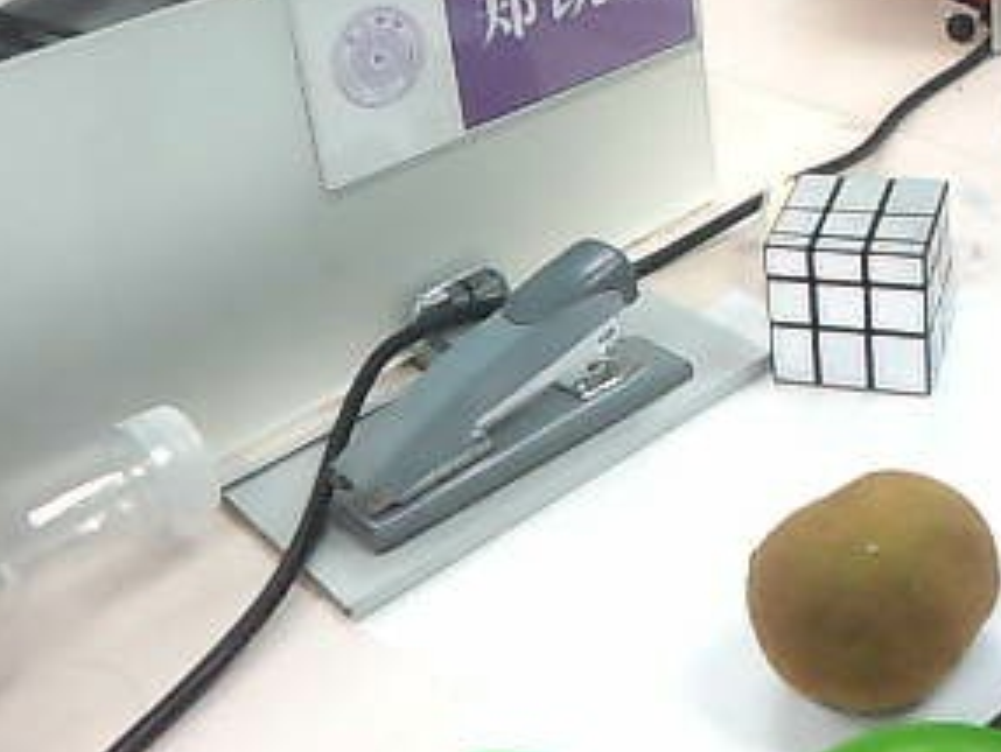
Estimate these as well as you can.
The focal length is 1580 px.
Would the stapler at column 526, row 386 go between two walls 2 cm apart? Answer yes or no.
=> No
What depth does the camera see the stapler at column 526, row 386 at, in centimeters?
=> About 53.1 cm from the camera.
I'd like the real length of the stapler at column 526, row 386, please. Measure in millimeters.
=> 109 mm end to end.
